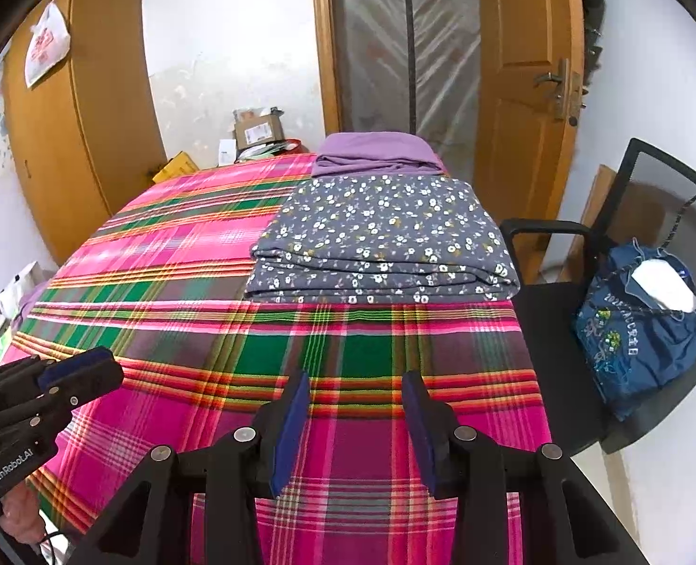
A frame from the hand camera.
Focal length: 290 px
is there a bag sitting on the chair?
yes, a blue one
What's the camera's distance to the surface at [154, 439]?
6.0in
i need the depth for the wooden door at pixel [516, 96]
32.7in
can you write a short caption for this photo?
gripper jaws reach over a bright plaid cloth with folded fabric on top, in a room with a chair and a wooden door.
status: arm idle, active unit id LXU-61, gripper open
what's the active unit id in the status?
LXU-61
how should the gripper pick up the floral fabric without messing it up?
grip all the folded layers together and lift slowly so it doesn't come unfolded.
